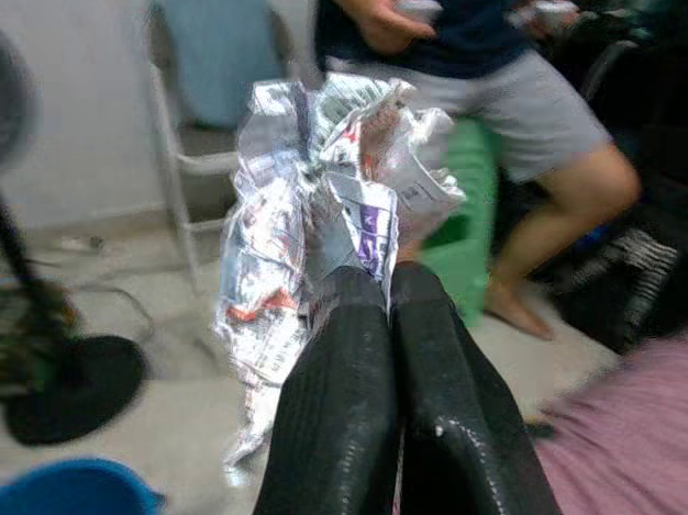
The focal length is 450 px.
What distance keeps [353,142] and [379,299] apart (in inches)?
2.12

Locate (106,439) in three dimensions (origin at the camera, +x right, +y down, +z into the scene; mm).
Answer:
(-473, 363, 887)

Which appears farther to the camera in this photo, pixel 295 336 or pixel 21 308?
pixel 21 308

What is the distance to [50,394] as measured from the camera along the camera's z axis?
933 mm

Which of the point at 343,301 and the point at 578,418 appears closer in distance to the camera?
the point at 343,301

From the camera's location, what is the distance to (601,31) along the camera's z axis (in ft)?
3.172

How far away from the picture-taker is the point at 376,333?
67 mm

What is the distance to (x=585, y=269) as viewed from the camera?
1.048 meters

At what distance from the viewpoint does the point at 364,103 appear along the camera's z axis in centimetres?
12.4

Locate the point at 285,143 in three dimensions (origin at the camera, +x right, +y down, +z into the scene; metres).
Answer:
(-0.018, -0.034, 0.133)

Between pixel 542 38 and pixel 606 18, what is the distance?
200 millimetres

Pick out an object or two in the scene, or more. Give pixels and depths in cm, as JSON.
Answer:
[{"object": "crumpled silvery snack wrapper", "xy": [321, 181], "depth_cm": 12.1}]

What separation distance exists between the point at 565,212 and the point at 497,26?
37.6 cm

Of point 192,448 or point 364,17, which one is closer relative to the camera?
point 364,17

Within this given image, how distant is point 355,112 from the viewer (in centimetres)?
12.3

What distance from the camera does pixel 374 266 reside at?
10.0 centimetres

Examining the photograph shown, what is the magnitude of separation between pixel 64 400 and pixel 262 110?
1026mm

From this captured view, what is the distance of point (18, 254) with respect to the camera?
79.0 cm
